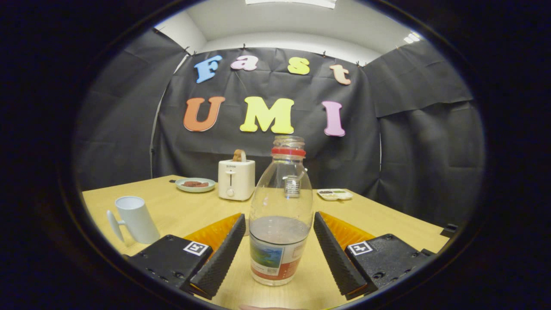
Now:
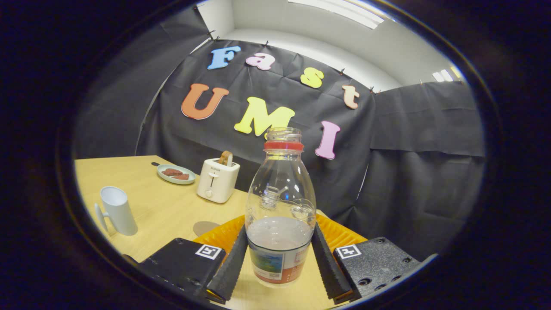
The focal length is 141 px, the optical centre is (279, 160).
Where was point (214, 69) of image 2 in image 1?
[203, 82]
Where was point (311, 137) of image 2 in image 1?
[316, 119]
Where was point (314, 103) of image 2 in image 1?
[308, 88]
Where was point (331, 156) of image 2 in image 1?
[342, 133]
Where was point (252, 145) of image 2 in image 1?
[262, 142]
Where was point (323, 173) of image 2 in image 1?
[339, 151]
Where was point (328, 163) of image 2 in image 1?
[340, 140]
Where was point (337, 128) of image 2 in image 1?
[339, 105]
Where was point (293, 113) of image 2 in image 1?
[292, 102]
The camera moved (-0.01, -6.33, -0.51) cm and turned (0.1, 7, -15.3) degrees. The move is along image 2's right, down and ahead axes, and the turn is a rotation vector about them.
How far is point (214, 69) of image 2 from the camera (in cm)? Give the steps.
Same point in image 1: (203, 82)
Lens distortion: too large to triangulate
Estimated depth ≈ 77.1 cm
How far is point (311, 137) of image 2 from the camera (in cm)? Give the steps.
Same point in image 1: (316, 119)
Lens distortion: too large to triangulate
Estimated depth ≈ 90.0 cm
